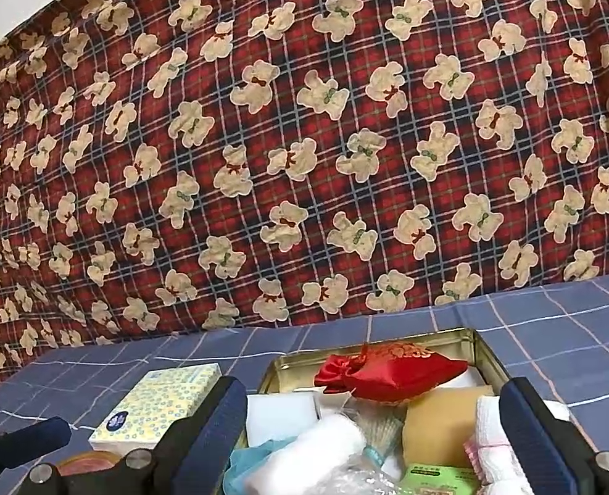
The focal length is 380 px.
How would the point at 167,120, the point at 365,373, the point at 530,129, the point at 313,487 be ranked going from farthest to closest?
the point at 167,120, the point at 530,129, the point at 365,373, the point at 313,487

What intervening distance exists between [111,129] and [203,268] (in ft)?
0.937

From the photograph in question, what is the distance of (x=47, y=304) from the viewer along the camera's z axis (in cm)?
68.5

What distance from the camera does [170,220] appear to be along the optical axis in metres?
0.568

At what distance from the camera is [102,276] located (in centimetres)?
61.5

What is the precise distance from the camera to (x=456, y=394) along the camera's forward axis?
23.6cm

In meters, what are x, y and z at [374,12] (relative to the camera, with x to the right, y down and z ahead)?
(0.086, -0.344, 0.470)

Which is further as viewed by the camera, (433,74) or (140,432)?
(433,74)

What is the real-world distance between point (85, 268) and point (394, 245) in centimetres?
54.6

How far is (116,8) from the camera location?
1.668ft

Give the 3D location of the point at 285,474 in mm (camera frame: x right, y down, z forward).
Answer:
(-14, 121, 178)

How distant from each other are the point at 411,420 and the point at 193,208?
446mm

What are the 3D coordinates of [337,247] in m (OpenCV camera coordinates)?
(0.049, 0.000, 0.555)

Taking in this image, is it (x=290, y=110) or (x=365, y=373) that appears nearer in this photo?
(x=365, y=373)

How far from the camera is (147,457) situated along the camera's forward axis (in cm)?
7.3

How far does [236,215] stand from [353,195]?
17.4cm

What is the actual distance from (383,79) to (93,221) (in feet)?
1.697

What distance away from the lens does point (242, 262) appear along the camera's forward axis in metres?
0.573

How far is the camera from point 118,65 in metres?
0.556

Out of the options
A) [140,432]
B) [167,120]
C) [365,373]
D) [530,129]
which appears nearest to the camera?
[365,373]

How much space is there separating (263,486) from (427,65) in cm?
53.2

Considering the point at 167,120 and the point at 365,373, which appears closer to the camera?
the point at 365,373

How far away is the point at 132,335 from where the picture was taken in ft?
2.125
